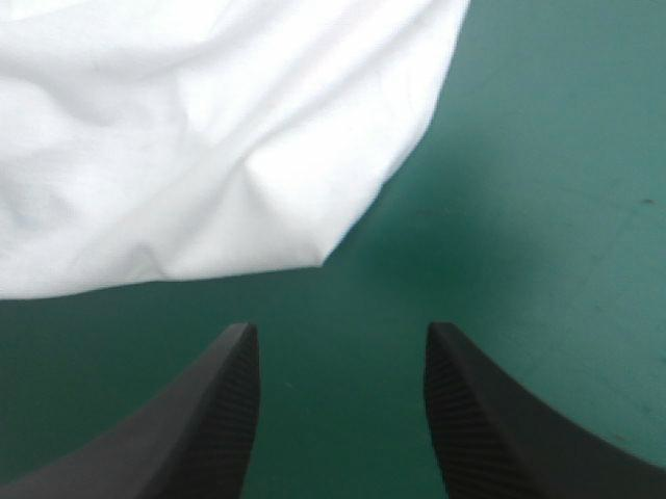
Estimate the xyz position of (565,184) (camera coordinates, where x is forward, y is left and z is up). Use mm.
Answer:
(187, -84, 15)

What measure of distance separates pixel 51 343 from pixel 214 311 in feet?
0.274

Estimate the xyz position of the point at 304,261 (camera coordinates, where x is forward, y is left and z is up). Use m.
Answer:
(0.206, 0.011, -0.015)

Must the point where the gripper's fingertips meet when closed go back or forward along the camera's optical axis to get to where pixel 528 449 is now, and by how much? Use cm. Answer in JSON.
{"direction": "back", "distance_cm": 5.2}

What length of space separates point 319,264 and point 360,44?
0.288 feet

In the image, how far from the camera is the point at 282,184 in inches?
7.97

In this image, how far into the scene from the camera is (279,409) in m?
0.226

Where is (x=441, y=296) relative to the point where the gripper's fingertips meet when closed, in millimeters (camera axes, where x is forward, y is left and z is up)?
(82, -42, 4)

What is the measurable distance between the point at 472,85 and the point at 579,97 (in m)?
0.037

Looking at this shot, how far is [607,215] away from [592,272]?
21mm

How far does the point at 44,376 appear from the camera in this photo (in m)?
0.247

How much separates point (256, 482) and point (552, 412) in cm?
18.3

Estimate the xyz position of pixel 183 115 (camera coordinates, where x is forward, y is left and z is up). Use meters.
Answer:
(0.218, 0.063, 0.046)

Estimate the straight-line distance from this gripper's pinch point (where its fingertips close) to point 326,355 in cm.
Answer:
9.9

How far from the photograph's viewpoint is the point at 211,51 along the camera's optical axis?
213mm

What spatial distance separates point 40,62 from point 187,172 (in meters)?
0.080

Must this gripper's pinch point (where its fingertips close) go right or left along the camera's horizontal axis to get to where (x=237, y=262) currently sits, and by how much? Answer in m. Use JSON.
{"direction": "left", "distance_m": 0.040}

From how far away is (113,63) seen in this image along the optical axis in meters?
0.220

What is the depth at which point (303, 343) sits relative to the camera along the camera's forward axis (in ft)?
0.723

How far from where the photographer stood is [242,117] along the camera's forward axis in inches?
8.42

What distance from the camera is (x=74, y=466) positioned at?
66mm

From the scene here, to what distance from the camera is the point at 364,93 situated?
0.201 m
